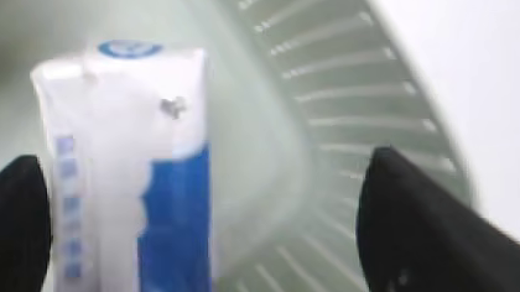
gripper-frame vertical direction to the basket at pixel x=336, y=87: Down.
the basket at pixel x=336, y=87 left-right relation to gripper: Right.
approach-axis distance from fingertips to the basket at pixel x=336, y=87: 14.9 centimetres.
